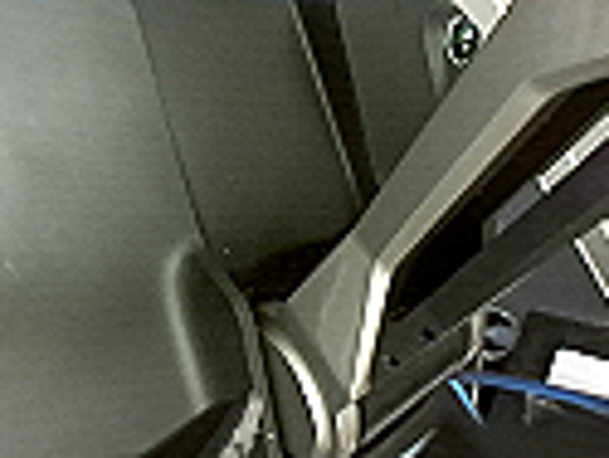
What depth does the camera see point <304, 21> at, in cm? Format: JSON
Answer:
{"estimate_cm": 44.2}
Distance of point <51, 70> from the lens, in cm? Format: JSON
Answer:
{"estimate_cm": 27.4}
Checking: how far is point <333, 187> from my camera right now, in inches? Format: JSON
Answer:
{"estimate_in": 17.3}
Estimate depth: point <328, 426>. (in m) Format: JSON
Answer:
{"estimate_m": 0.278}
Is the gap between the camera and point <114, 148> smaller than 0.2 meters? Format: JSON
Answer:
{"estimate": false}
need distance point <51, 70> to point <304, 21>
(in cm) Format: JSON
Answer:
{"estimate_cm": 25.5}
